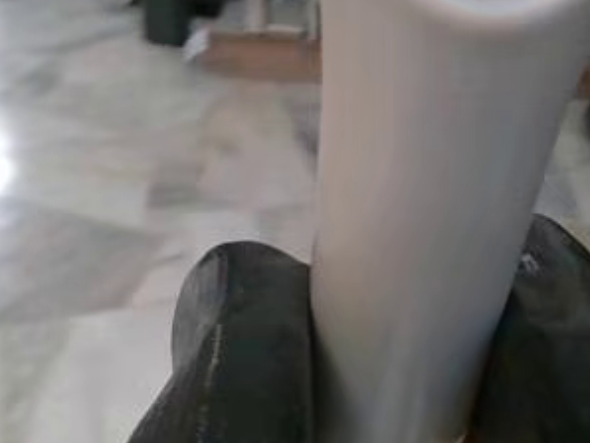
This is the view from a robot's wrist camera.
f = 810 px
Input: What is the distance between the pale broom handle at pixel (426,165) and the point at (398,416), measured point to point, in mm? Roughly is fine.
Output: 31
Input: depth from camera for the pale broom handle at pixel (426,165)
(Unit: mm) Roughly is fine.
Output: 64
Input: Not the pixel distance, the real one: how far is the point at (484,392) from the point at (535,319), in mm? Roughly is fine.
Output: 12
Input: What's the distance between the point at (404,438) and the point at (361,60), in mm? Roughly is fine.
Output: 42
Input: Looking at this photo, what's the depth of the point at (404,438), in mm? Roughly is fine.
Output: 84
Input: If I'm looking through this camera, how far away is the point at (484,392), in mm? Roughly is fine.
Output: 84
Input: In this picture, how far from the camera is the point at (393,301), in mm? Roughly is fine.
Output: 73
